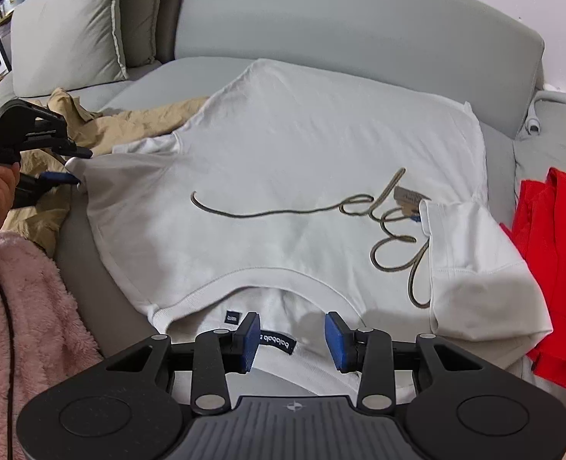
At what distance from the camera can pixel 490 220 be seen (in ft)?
0.844

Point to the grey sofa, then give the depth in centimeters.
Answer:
(349,39), 49.1 centimeters

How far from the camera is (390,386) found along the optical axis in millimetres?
58

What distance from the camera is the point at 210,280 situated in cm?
22.6

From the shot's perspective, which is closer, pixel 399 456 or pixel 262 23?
pixel 399 456

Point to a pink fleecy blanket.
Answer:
(35,307)

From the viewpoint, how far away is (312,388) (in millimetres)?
170

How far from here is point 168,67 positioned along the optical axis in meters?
0.593

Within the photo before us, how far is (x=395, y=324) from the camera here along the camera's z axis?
201mm

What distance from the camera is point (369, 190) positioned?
0.306 metres

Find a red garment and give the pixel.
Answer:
[560, 250]

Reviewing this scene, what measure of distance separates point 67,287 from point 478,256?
413 millimetres

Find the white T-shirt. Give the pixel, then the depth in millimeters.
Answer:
(292, 166), 330 millimeters

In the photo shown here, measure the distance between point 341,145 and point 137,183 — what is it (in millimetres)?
255

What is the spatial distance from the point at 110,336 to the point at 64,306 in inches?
2.35

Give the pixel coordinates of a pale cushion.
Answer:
(70, 32)

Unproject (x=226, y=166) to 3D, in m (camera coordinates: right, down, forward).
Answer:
(-0.066, -0.075, 0.325)

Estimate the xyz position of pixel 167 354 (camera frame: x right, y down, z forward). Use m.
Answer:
(-0.036, 0.038, 0.077)

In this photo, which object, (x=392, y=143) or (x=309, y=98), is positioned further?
(x=309, y=98)

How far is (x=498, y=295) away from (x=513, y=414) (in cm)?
21.6

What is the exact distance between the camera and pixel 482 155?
349mm
